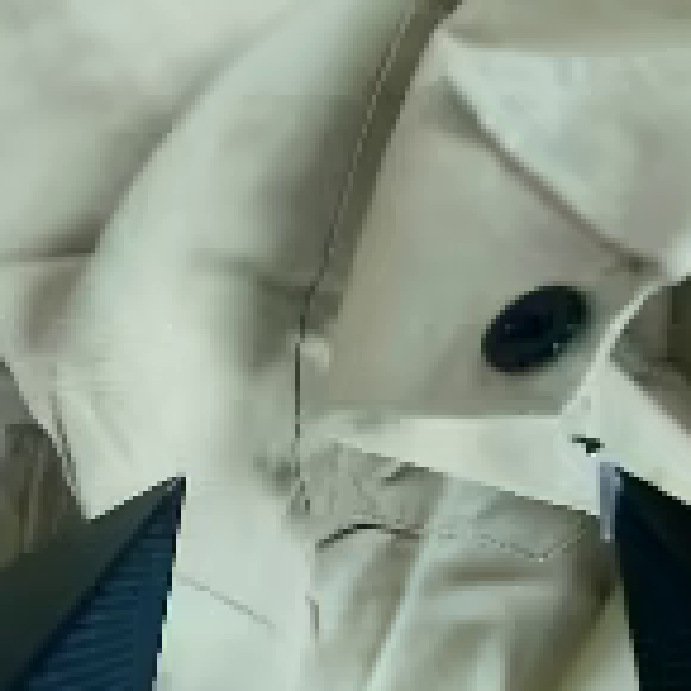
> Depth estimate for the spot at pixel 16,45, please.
9.6 inches.
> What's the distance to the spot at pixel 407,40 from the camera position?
Looks like 11.1 inches.
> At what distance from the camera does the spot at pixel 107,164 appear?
That's 10.1 inches.
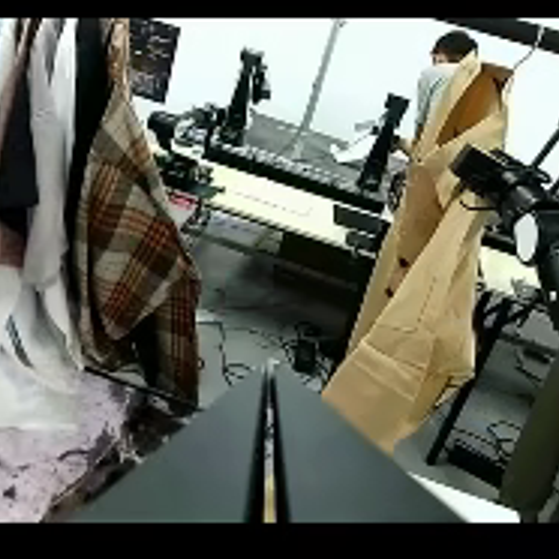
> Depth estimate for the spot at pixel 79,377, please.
43.8 inches.
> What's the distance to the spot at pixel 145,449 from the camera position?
Looks like 41.9 inches.
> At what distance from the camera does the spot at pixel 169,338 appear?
That's 44.4 inches.
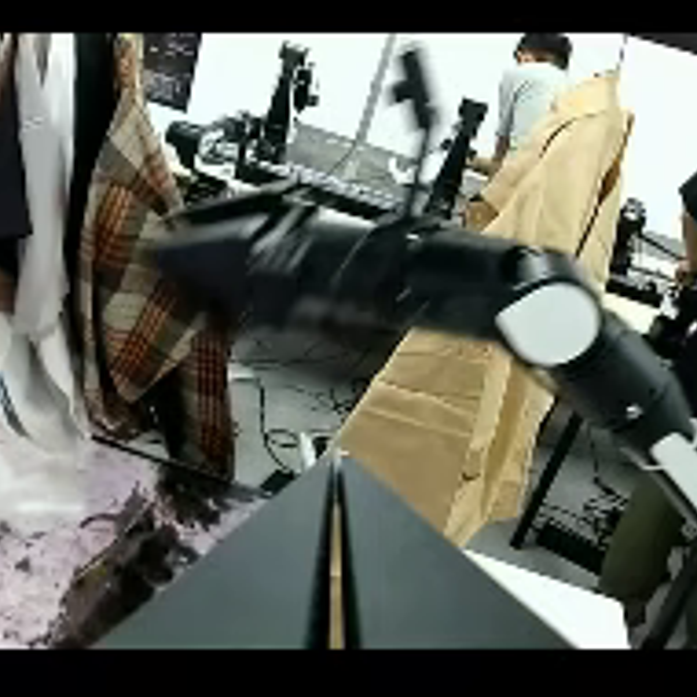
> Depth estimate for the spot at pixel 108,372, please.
39.3 inches.
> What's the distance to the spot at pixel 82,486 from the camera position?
Looks like 42.4 inches.
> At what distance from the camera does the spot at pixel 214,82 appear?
That's 139.4 inches.
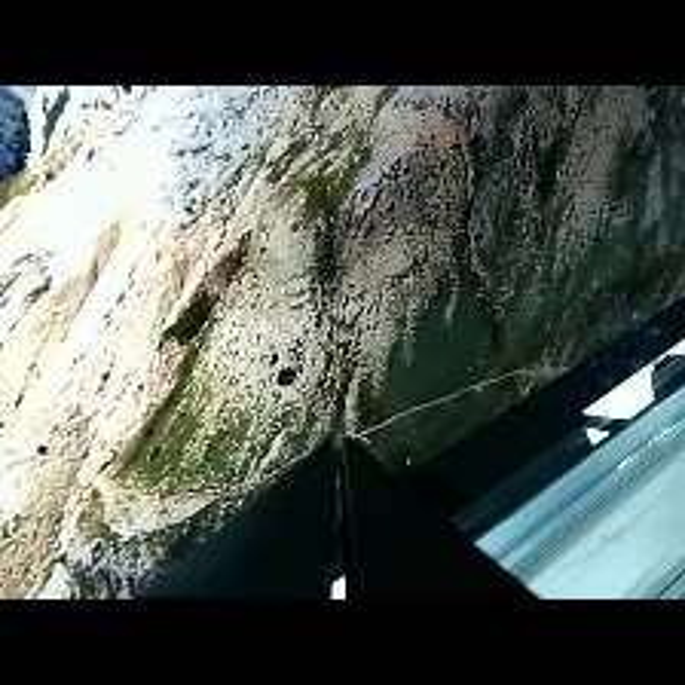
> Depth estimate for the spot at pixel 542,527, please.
19.3 inches.
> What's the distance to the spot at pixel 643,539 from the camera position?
Looks like 21.5 inches.
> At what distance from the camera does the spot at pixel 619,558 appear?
That's 21.0 inches.
